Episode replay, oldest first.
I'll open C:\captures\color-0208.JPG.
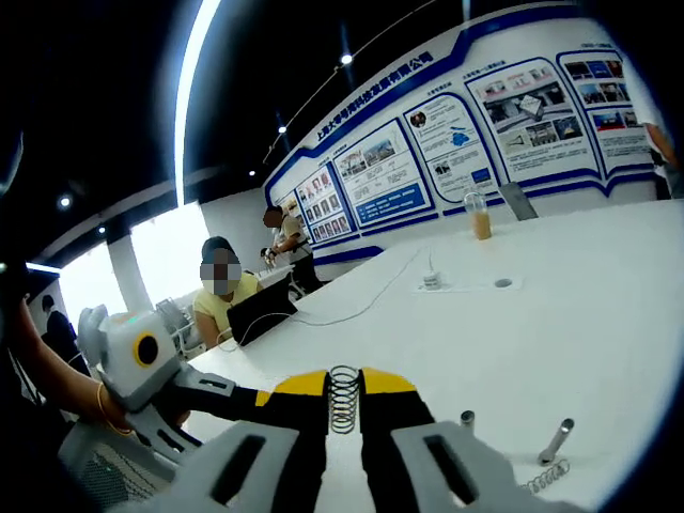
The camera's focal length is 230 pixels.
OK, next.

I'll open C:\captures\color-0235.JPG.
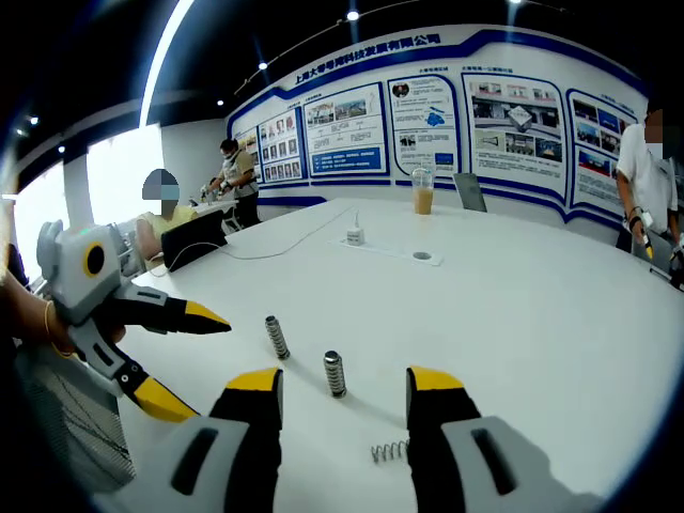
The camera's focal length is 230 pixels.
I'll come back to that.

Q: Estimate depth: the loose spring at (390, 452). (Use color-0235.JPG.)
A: The depth is 13 cm.
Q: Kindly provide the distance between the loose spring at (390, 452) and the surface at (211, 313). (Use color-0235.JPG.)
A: Looks like 20 cm.
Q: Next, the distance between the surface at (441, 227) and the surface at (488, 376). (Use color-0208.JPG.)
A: About 227 cm.
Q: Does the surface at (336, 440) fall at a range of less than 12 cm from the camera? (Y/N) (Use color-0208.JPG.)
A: N
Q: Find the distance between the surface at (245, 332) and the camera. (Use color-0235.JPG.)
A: About 28 cm from the camera.
